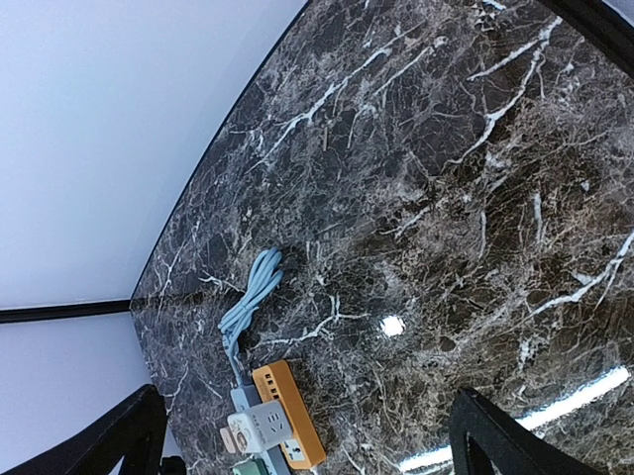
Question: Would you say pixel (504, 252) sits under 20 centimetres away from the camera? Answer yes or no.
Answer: no

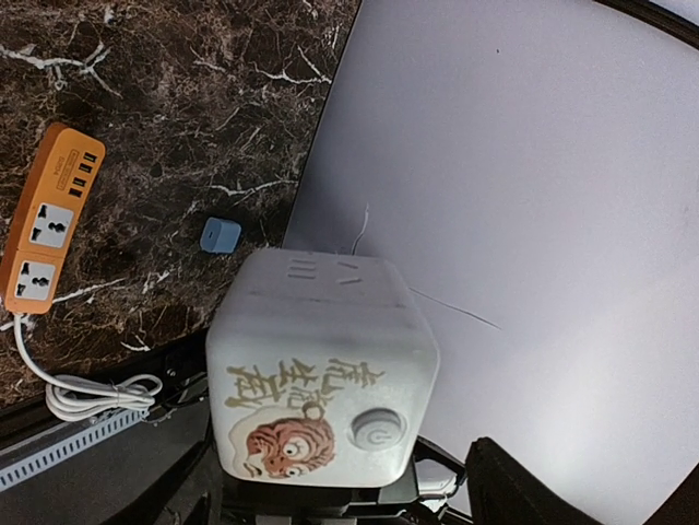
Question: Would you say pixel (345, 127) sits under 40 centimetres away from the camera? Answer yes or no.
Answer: no

